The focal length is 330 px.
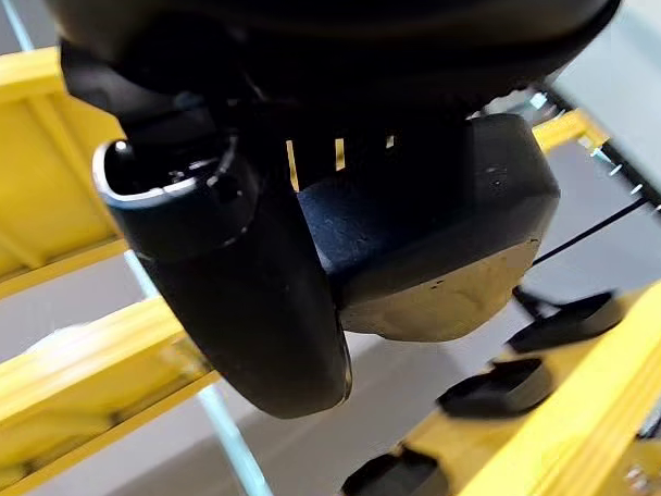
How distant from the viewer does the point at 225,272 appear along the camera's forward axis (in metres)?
0.062

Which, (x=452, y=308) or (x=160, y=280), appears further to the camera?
(x=452, y=308)

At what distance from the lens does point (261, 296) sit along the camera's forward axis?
6.6cm

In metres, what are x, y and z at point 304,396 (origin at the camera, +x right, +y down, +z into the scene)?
(-0.007, 0.039, 0.085)

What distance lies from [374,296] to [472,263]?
0.079 feet

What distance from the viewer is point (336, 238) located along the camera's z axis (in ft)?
0.256

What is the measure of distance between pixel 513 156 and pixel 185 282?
7.8 centimetres

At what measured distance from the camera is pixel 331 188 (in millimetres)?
85

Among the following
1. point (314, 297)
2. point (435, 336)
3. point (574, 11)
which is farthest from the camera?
point (435, 336)

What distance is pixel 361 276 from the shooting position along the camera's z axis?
0.074 metres

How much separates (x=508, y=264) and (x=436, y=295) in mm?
19

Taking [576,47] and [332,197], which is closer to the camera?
[576,47]

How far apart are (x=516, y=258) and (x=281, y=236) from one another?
0.057 meters

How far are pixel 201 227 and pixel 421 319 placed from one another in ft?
0.199

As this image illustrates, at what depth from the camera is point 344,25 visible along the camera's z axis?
47mm

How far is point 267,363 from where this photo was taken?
7.7cm

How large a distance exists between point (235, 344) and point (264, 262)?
0.023 m

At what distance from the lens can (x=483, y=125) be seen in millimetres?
81

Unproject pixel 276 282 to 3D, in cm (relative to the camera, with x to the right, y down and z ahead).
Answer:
(-1.1, 0.7, 6.6)

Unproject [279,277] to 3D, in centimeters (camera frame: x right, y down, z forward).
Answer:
(-1.0, 0.6, 6.6)

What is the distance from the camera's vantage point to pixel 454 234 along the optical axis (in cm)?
7.3

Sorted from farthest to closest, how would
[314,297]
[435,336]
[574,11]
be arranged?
1. [435,336]
2. [314,297]
3. [574,11]
